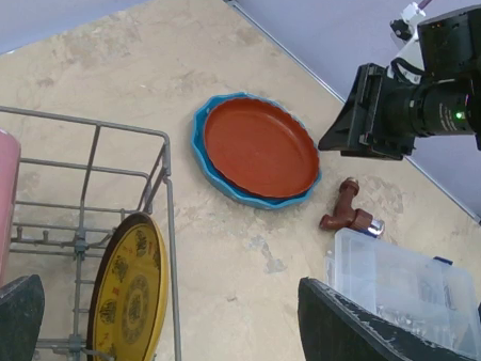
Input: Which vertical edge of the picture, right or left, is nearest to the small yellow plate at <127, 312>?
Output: Left
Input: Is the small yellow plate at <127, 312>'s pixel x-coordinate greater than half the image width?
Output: No
